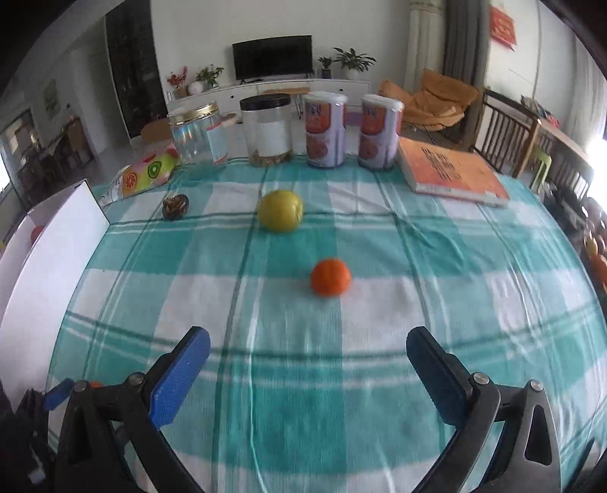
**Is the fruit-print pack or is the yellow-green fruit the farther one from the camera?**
The fruit-print pack.

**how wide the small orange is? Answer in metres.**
0.036 metres.

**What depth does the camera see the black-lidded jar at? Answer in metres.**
0.318 metres.

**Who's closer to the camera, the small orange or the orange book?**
The small orange.

